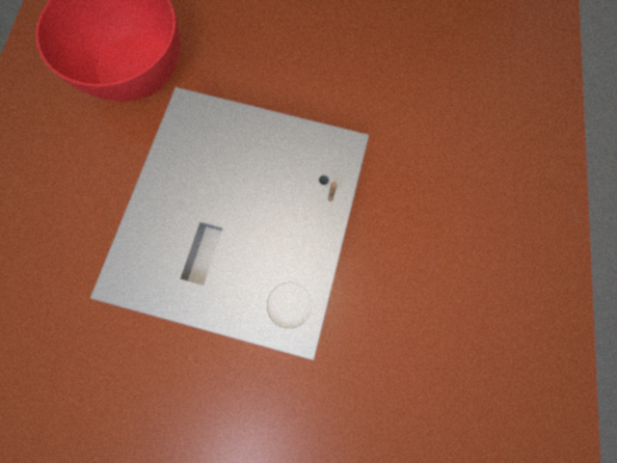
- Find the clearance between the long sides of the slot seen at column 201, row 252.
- ~2.0 cm
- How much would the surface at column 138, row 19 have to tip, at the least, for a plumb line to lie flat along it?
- ~35°
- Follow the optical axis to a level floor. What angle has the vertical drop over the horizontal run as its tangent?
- ~77°
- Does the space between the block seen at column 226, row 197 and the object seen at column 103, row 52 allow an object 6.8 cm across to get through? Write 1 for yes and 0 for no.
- 0
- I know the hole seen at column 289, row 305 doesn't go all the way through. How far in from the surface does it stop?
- ~0.5 cm
